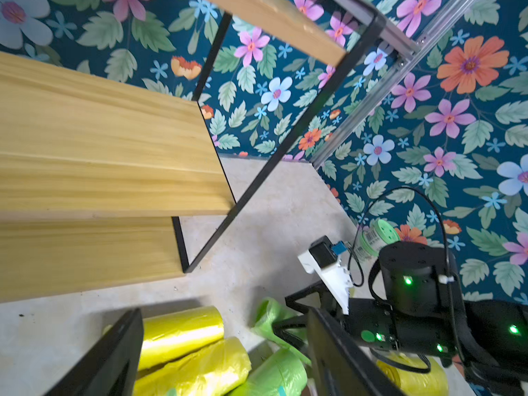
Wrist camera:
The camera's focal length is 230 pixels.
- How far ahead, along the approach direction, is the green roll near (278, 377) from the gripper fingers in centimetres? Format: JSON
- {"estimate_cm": 9.7}
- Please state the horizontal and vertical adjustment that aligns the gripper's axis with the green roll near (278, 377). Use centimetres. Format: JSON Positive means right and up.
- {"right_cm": 6.2, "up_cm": -23.9}
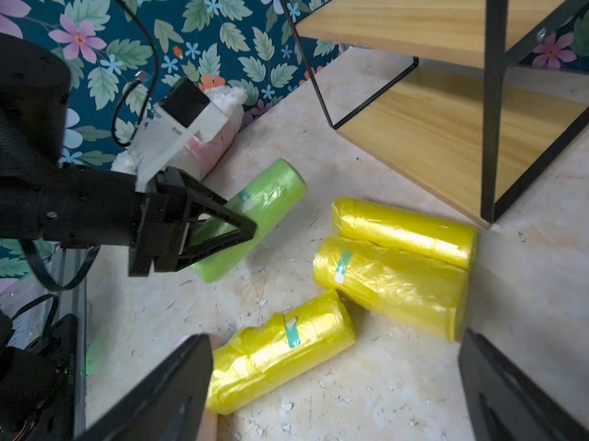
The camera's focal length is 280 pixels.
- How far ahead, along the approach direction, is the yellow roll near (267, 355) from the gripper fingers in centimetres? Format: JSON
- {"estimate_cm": 9.1}
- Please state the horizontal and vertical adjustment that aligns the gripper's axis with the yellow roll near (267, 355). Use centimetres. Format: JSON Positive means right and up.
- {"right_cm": -5.1, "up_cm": -13.6}
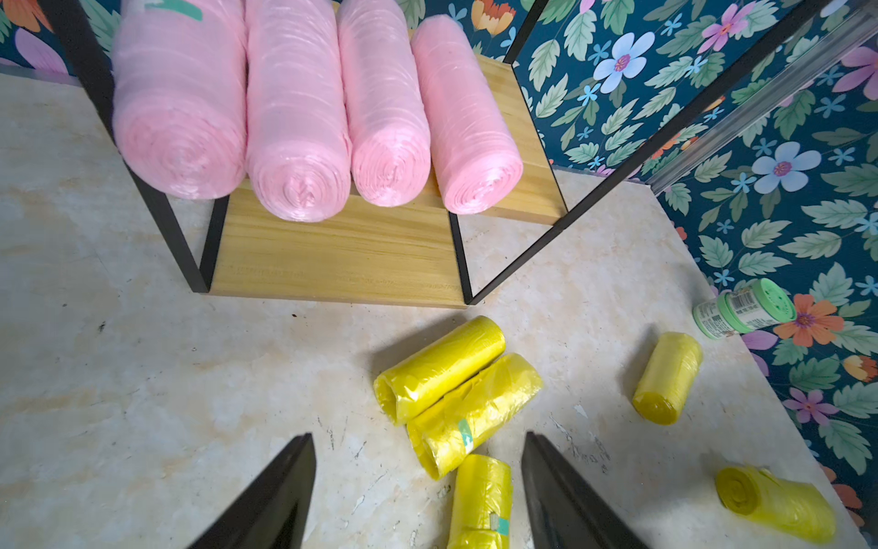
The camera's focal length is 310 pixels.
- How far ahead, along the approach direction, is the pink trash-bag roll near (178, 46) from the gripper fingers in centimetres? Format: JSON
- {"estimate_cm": 9.1}
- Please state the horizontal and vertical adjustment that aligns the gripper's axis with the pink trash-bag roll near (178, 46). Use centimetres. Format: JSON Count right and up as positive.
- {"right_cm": -10.1, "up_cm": 11.1}
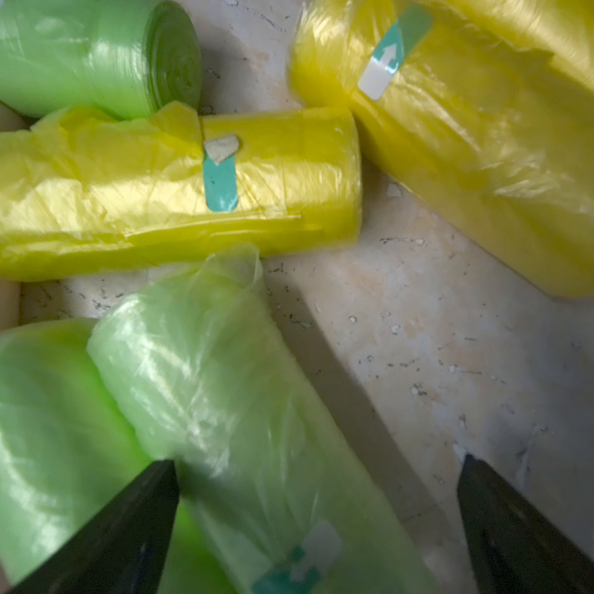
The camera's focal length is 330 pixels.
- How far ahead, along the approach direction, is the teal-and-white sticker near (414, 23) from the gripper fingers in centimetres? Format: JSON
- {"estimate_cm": 6.9}
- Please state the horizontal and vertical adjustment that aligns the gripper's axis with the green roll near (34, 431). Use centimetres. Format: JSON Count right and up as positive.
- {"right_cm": -7.8, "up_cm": 1.3}
